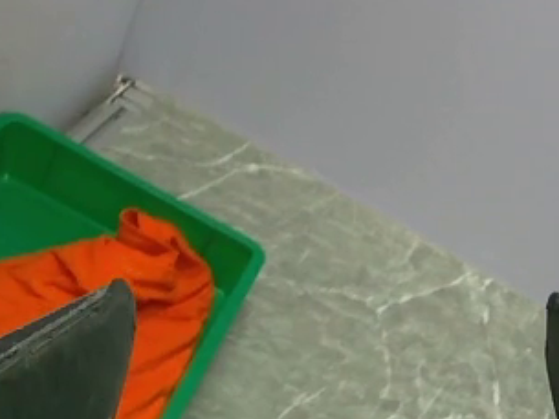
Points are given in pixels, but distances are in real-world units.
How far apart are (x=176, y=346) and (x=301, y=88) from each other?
358 mm

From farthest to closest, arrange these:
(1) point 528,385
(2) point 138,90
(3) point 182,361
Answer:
(2) point 138,90
(1) point 528,385
(3) point 182,361

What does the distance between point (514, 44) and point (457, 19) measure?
64 millimetres

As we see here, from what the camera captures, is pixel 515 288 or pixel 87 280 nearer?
pixel 87 280

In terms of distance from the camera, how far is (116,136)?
0.755m

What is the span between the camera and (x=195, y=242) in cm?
62.7

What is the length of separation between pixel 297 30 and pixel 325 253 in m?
0.241

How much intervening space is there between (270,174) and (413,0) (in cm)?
24.5

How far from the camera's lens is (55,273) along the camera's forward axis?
562 millimetres

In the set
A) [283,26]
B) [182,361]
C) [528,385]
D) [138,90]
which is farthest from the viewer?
[138,90]

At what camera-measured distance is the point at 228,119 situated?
851 millimetres

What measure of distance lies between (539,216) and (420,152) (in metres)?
0.157

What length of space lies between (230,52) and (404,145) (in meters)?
0.219

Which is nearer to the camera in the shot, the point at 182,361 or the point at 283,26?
the point at 182,361

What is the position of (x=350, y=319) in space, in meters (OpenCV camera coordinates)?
(0.071, 0.107, 0.695)

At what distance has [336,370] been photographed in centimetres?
63.9

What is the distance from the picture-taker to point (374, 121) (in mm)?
799

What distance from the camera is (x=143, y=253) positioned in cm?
59.7

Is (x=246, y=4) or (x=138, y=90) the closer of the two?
(x=246, y=4)

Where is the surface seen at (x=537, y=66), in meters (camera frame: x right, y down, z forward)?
(0.266, -0.148, 0.716)

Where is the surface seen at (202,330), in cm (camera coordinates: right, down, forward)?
(-6.1, 9.8, 59.1)

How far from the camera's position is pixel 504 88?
0.737m

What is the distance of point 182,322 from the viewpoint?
58.0 centimetres
